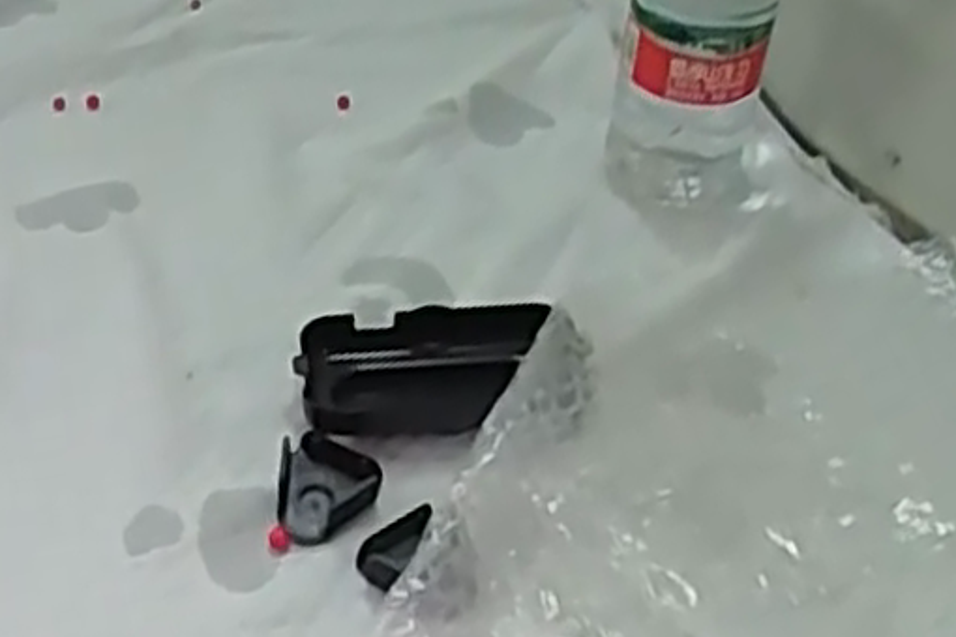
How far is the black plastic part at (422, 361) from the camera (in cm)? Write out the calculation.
Edges: (293, 359), (529, 351)
True span ~ 9.1 cm
Span in pixels = sqrt((529 - 293)**2 + (359 - 351)**2) = 236 px
Focal length ~ 1320 px
Depth = focal length * true span / span in pixels = 1320 * 9.1 / 236 = 50.9 cm
